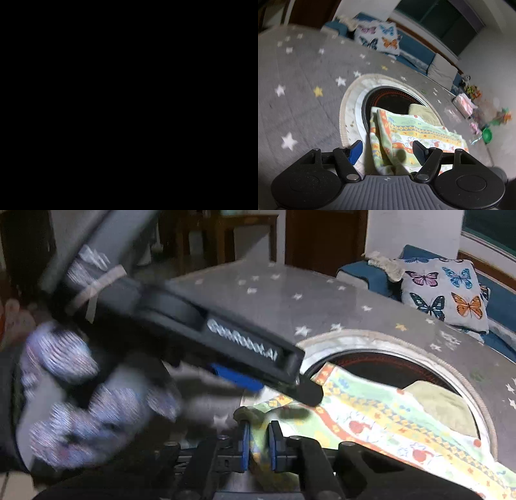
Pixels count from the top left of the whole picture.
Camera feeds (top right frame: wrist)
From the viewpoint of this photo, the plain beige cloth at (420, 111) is 316 millimetres away.
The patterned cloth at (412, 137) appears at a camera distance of 220 millimetres.
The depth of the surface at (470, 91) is 1980 millimetres.
